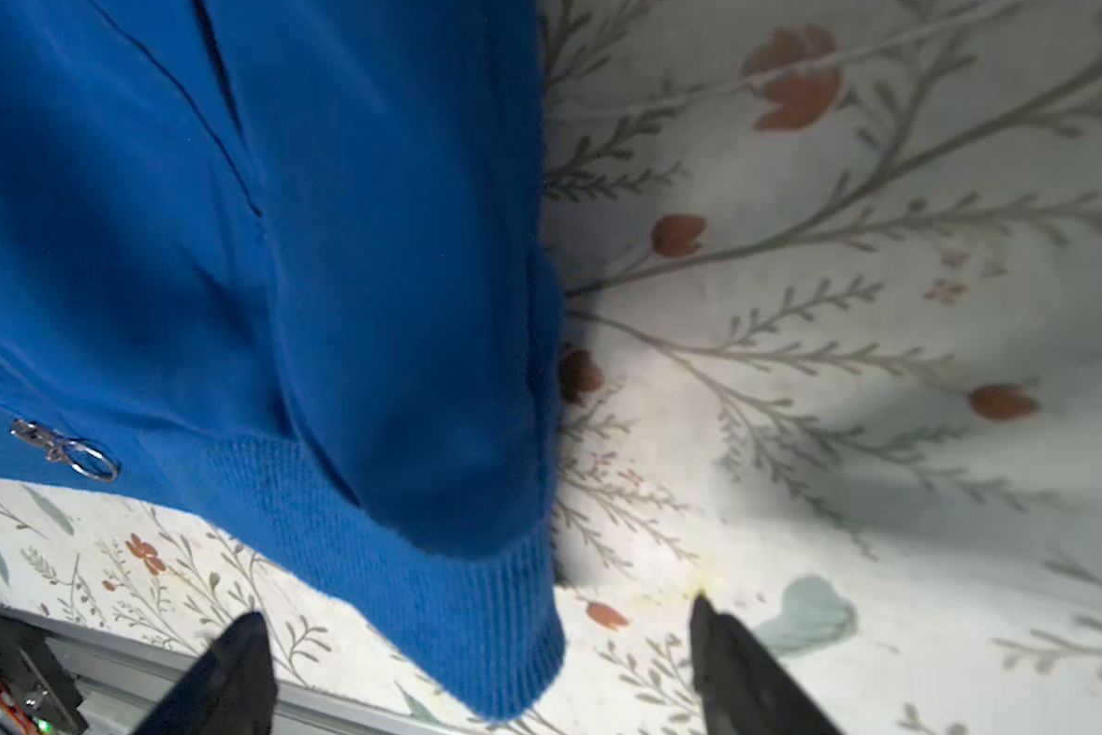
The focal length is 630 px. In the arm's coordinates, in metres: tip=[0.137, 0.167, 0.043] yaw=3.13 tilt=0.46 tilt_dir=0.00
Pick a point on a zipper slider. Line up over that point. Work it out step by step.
Zipper slider: at (63, 450)
Spot straight below the gripper: (581, 494)
Offset right in the picture ≈ -0.165 m
Offset up in the picture ≈ -0.044 m, ignoring height (the point only appears above the landing spot because of the viewpoint)
Picture right, in the arm's axes = (cos(yaw), sin(yaw)) = (cos(3.13), sin(3.13)) = (-1.000, 0.012)
Picture up, in the arm's axes = (-sin(yaw), cos(yaw)) = (-0.012, -1.000)
Move = offset right × picture right + offset up × picture up = -0.165 × (-1.000, 0.012) + (-0.044) × (-0.012, -1.000) = (0.166, 0.042) m
New position = tip + move = (0.137, 0.167) + (0.166, 0.042) = (0.303, 0.209) m
Distance to move = √(0.166² + 0.042²) = 0.171 m
Already lined up (within 0.02 m)? 0.171 ≥ 0.02, so no
